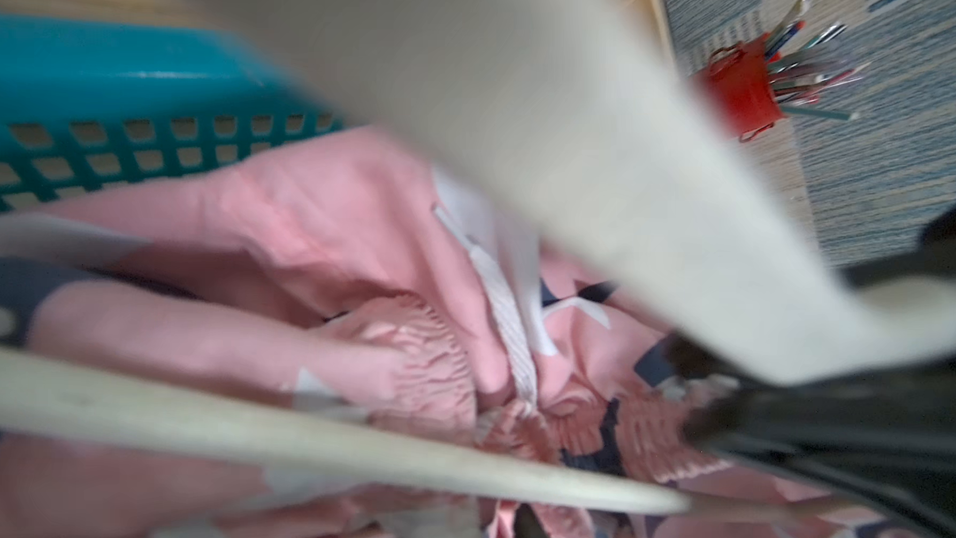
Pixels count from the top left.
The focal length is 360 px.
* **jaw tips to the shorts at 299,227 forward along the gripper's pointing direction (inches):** 0.8
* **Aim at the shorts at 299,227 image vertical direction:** up
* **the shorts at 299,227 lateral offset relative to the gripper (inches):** 1.5 to the left
